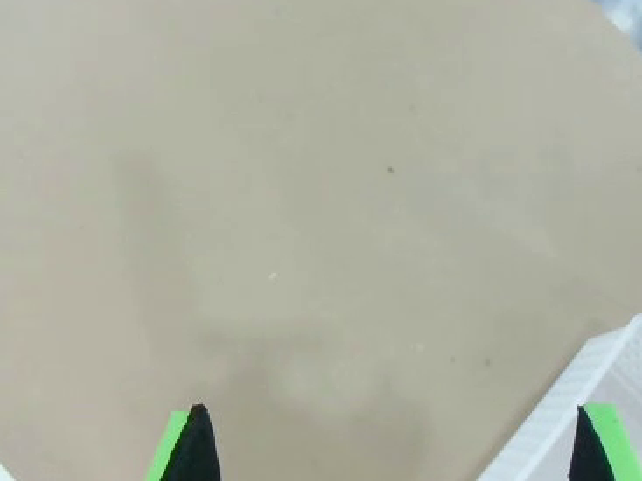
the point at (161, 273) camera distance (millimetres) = 418
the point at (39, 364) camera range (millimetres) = 397
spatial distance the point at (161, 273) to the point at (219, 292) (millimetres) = 41
